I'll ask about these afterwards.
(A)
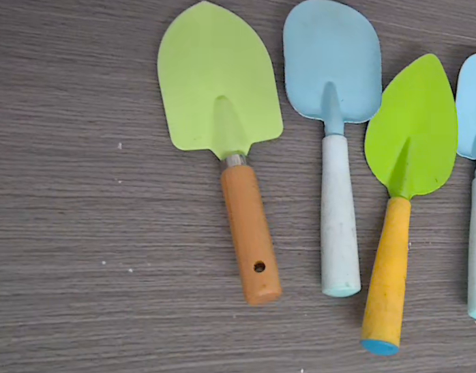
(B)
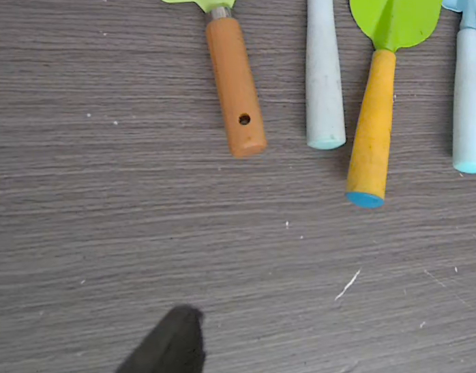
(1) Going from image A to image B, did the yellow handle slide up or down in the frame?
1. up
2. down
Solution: 1
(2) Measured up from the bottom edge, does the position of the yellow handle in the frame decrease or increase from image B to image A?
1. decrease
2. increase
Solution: 1
